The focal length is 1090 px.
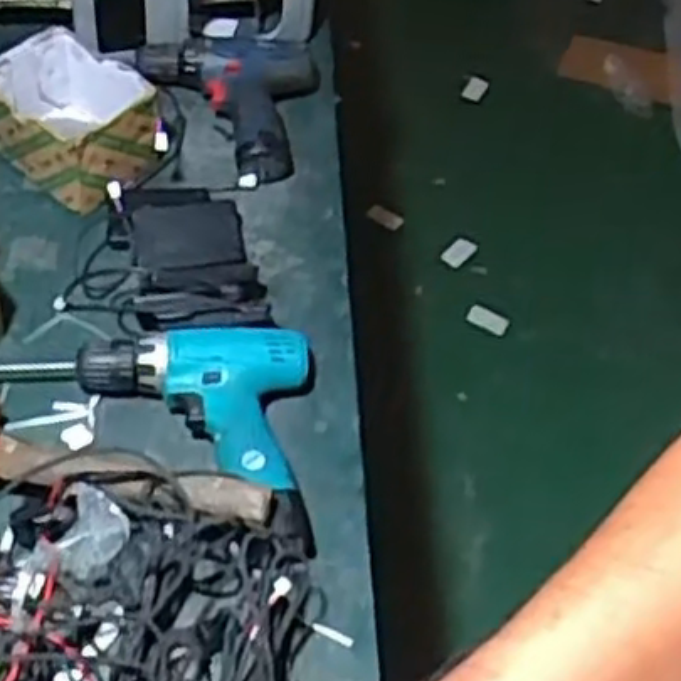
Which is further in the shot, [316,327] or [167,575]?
[316,327]

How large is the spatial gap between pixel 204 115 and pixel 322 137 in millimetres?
124

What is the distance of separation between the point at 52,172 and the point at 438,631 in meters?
0.936

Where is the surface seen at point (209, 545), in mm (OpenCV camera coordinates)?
(-95, 146, 799)

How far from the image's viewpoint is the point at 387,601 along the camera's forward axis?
63.76 inches

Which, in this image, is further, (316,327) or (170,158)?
(170,158)

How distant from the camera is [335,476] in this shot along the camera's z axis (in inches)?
34.91

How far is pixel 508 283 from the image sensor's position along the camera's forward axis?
2.031 m

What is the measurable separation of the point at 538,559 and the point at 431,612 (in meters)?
0.192

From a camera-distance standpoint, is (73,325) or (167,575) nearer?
(167,575)

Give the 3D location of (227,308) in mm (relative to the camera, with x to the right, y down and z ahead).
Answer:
(-95, -27, 911)

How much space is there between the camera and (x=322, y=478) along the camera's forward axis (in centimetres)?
88.6

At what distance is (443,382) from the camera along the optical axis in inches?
72.67

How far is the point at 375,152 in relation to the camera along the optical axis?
220.5 cm

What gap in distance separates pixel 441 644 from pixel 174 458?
0.851 metres

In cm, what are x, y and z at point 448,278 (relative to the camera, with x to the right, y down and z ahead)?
(19.2, -11.6, 202.2)

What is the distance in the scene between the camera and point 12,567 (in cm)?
79.6

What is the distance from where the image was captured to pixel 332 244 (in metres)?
1.039

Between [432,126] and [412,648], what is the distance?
3.678 ft

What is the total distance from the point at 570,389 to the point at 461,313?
9.10 inches

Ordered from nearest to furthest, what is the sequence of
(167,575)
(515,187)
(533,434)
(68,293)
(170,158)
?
(167,575) → (68,293) → (170,158) → (533,434) → (515,187)

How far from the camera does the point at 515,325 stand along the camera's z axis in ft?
6.374

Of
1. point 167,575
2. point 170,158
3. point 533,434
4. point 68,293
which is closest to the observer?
point 167,575
